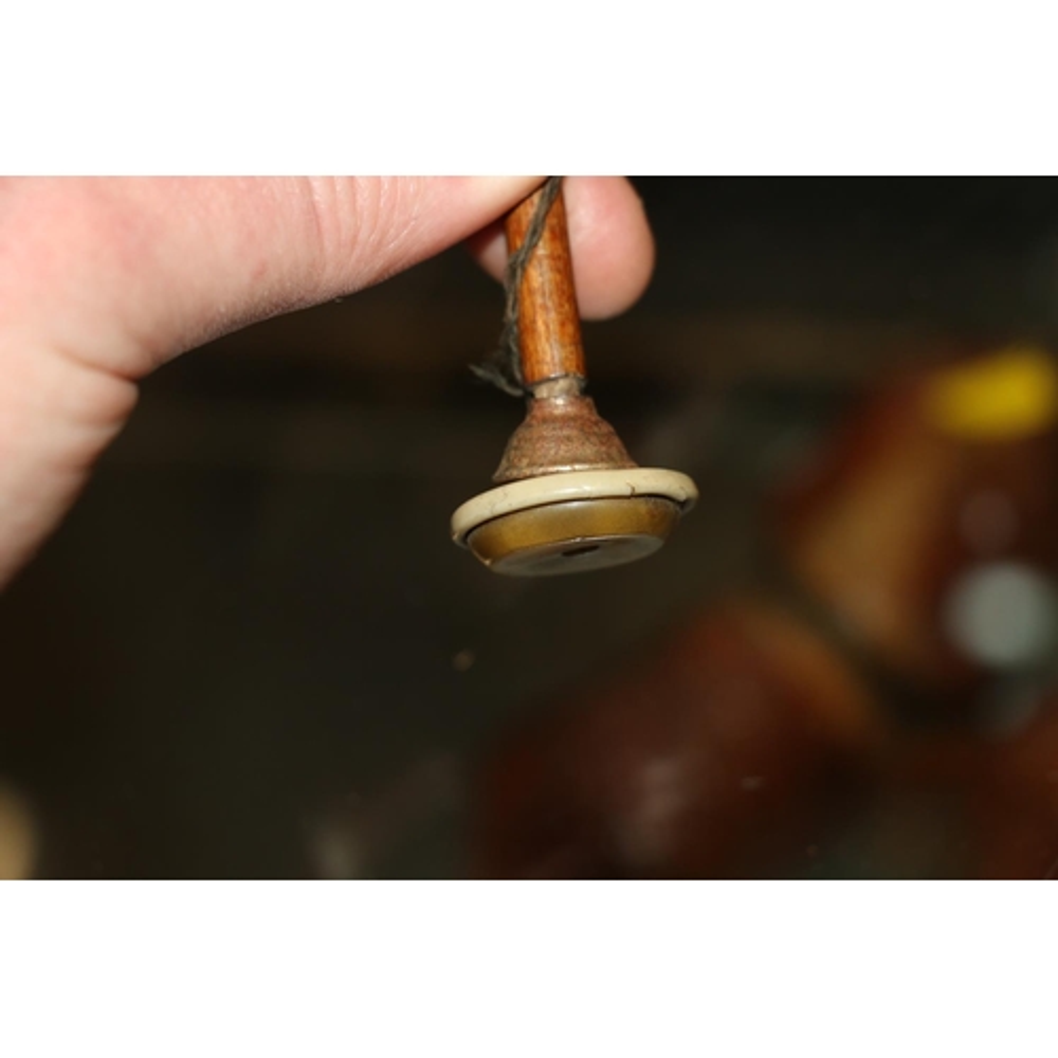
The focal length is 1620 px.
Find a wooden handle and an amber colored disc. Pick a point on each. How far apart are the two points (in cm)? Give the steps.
Wooden handle: pixel (546, 297), depth ~ 19.2 cm
Amber colored disc: pixel (574, 536), depth ~ 17.8 cm
Offset across the image ~ 2.8 cm
Depth offset = 19.2 - 17.8 = 1.4 cm
Total distance = sqrt(offset across the image**2 + depth offset**2) = sqrt(2.8**2 + 1.4**2) = 3.1 cm
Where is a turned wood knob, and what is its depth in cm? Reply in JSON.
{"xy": [563, 445], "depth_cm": 18.4}
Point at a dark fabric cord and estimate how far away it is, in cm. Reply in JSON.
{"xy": [513, 284], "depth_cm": 19.3}
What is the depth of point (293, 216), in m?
0.193
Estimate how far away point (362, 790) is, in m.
0.273
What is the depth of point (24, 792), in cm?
26.1
